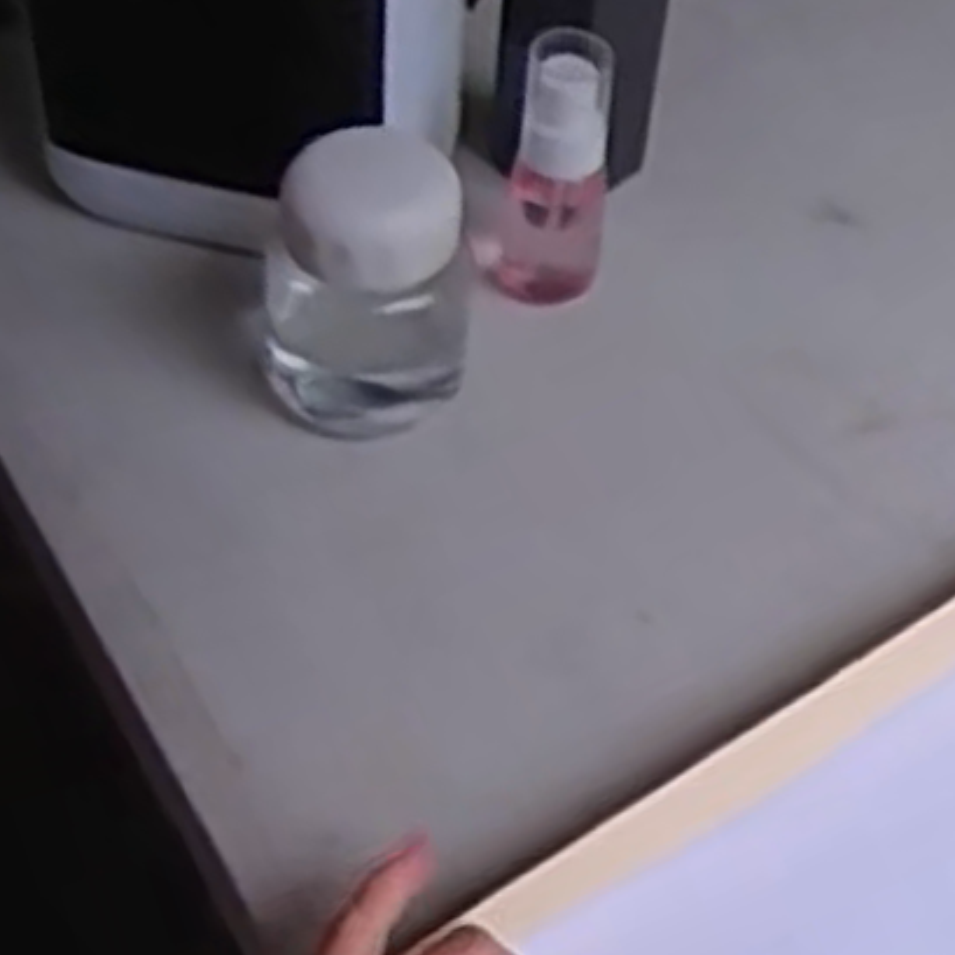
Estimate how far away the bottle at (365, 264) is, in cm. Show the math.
Edges: (375, 126), (357, 437)
Physical size ~ 11.4 cm
Size in the image = sqrt((375 - 357)**2 + (437 - 126)**2) = 312 px
Focal length ~ 1670 px
Depth = focal length * physical size / size in the image = 1670 * 11.4 / 312 = 61.0 cm
